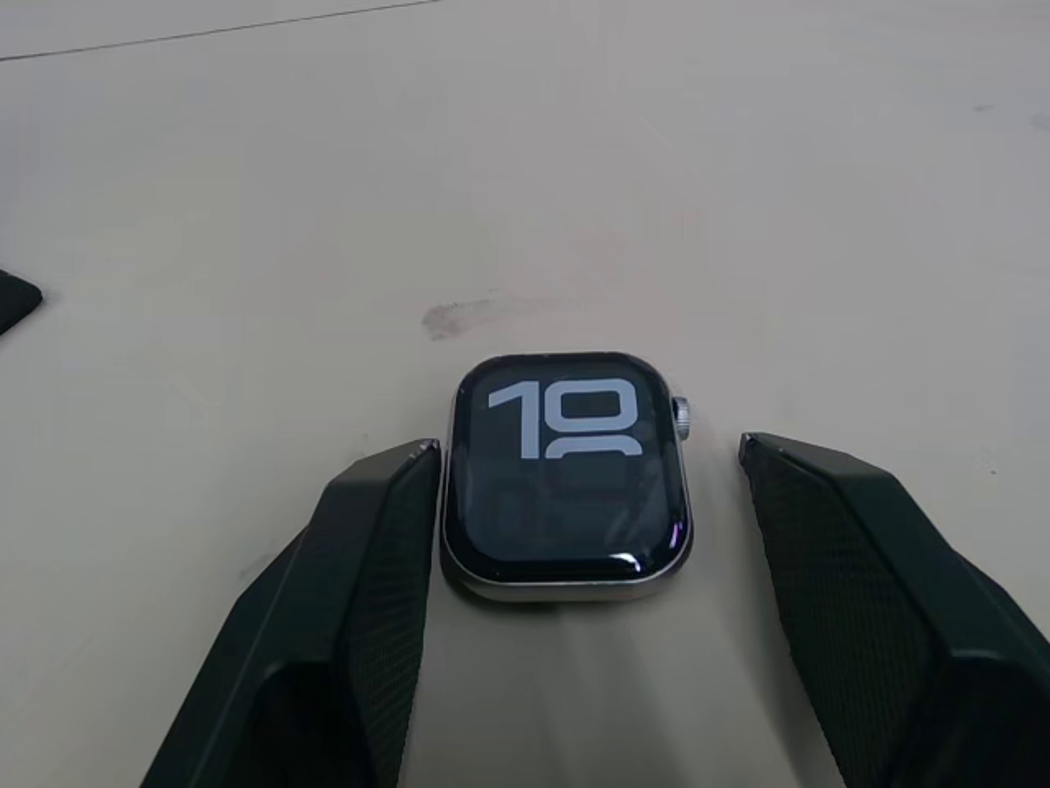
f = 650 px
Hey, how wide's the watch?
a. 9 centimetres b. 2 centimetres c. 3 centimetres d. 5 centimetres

c

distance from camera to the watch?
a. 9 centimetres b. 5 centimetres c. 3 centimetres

a

